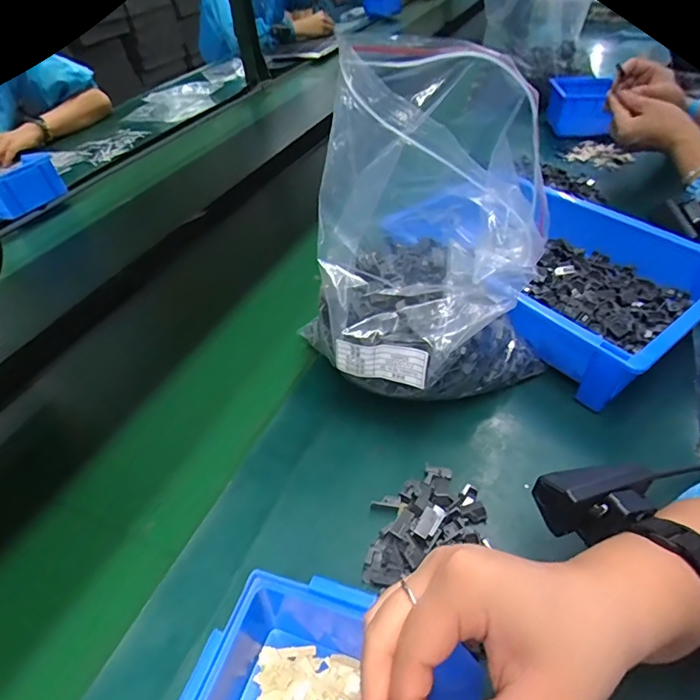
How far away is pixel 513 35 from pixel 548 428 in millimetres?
902

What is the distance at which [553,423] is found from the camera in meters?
0.420

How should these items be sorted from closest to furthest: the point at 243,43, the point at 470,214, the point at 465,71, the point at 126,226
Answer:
the point at 465,71
the point at 470,214
the point at 126,226
the point at 243,43

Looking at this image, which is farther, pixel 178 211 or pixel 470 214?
pixel 178 211

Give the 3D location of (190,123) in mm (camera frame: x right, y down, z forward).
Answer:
(-393, -557, 1174)

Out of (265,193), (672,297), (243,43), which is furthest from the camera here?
(243,43)

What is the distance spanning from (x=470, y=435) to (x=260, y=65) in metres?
1.256

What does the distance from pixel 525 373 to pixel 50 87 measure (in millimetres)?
1319

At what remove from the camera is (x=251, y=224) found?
1.172m

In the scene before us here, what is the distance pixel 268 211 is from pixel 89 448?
739 mm

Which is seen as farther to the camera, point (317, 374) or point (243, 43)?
point (243, 43)

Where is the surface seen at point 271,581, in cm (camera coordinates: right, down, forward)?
(-4.5, 13.2, 27.1)

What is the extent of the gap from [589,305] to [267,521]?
36.2 cm

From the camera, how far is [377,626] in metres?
0.216

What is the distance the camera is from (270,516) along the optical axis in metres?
0.370

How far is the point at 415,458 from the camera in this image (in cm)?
39.5

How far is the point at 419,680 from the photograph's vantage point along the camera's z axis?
189 millimetres

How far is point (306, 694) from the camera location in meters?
0.278

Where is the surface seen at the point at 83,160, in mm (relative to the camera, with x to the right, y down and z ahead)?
(-569, -403, 1016)

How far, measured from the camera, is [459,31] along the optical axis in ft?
6.696

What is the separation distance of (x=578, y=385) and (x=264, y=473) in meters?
0.289

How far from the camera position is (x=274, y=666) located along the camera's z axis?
0.289m

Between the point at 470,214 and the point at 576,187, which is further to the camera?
the point at 576,187
